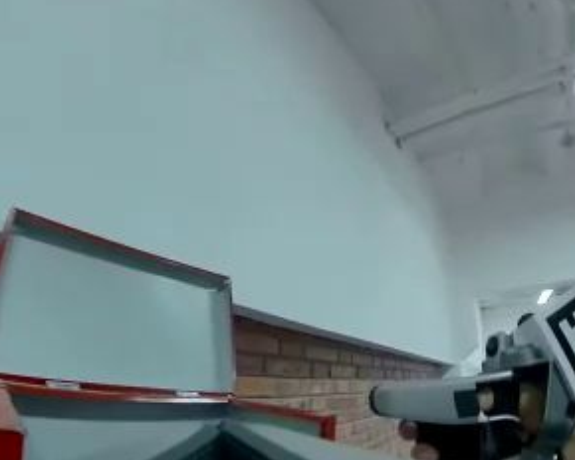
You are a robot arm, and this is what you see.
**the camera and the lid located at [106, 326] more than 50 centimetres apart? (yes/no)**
no

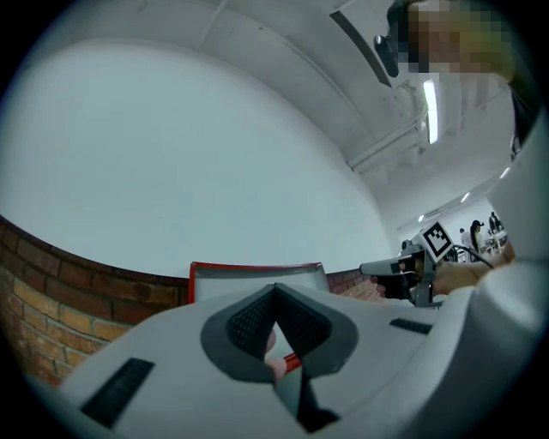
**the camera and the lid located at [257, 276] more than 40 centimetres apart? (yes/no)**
no

